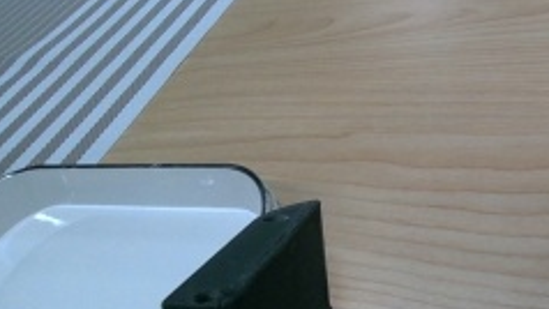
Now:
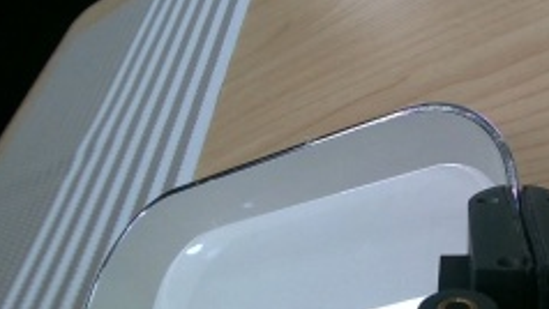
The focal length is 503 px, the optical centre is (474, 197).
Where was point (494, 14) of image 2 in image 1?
[451, 109]
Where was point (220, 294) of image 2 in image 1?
[81, 283]
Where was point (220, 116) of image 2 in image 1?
[170, 88]
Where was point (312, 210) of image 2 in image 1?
[202, 237]
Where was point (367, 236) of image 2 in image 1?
hidden
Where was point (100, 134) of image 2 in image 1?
[50, 50]
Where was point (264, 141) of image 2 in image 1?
[197, 136]
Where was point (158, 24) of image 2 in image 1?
out of view
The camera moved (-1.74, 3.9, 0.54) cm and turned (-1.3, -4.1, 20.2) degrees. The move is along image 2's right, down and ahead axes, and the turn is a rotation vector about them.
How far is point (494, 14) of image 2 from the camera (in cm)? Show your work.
Same point in image 1: (451, 109)
Lens distortion: small
With the camera's turn undone = (451, 109) rotated by (1.3, 4.1, -20.2) degrees = (455, 105)
Shift in y = 105 - 14 = 91 px
Pixels from centre = 105 - 197 = -92 px
Depth = (focal length · move down - pixels from centre · move ahead) / shift = (503 · 3.9 - (-92) · 0.54) / 91 = (1961.7 - (-49.68)) / 91 = 2011.38 / 91 = 22.1 cm
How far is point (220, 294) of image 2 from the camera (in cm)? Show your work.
Same point in image 1: (81, 283)
Lens distortion: small
With the camera's turn undone = (81, 283) rotated by (1.3, 4.1, -20.2) degrees = (185, 385)
Shift in y = 385 - 294 = 91 px
Pixels from centre = 385 - 197 = 188 px
Depth = (focal length · move down - pixels from centre · move ahead) / shift = (503 · 3.9 - 188 · 0.54) / 91 = (1961.7 - 101.52) / 91 = 1860.18 / 91 = 20.4 cm
